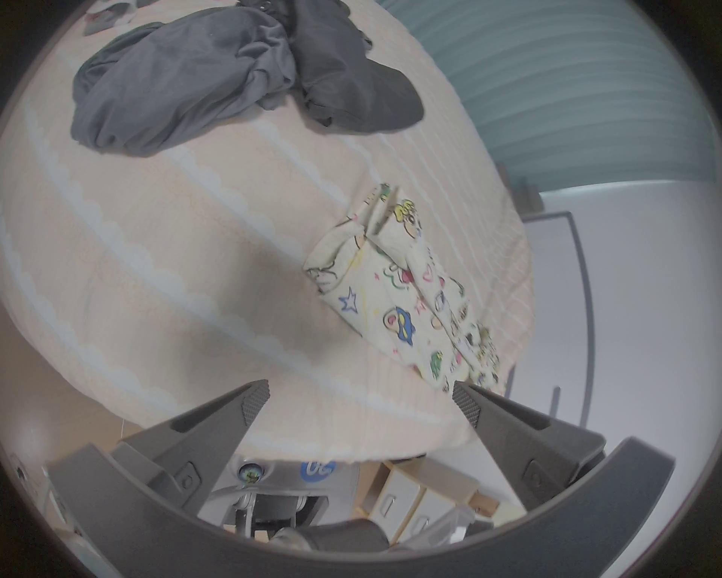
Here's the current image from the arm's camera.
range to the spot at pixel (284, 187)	6.1 in.
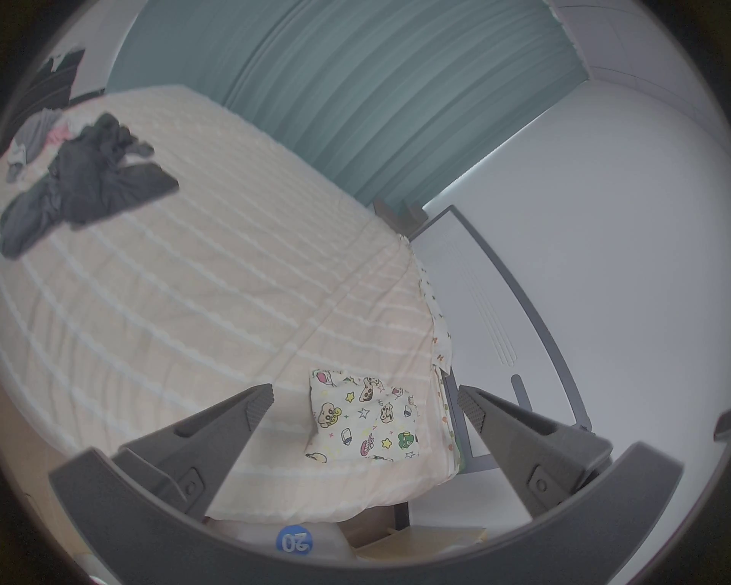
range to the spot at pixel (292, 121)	42.8 in.
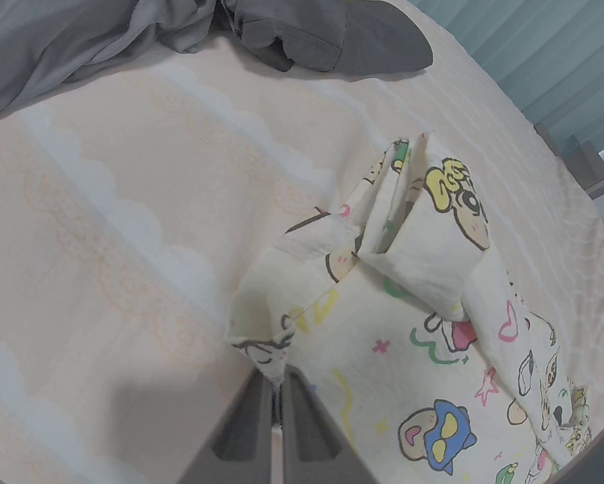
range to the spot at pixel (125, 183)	3.3 in.
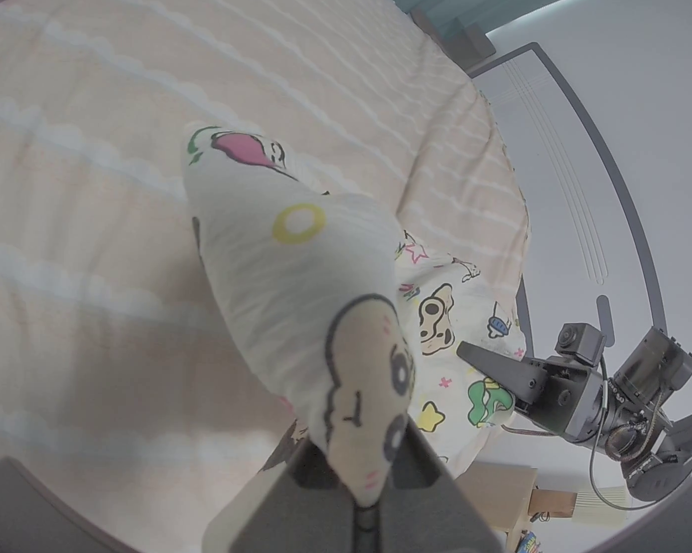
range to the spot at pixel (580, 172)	24.9 in.
